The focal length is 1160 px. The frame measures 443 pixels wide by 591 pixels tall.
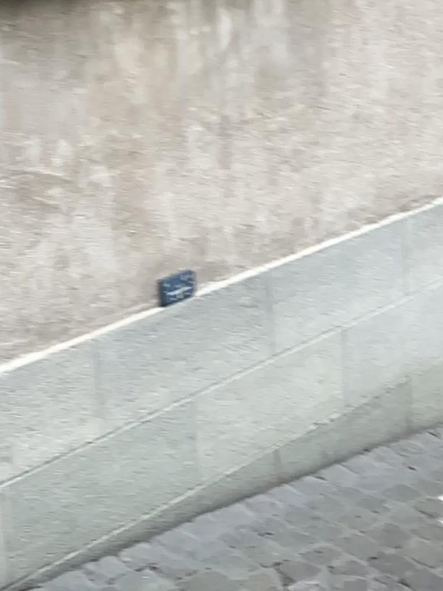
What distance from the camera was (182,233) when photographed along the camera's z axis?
304cm

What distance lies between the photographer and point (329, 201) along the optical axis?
3424mm

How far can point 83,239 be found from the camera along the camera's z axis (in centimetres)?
282

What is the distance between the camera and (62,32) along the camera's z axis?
2.63m

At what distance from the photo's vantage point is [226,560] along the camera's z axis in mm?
3051

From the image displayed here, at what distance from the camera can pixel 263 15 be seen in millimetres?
3060

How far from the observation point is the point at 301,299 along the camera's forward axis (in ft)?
11.1

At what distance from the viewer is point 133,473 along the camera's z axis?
10.1 feet

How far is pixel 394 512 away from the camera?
3356 mm
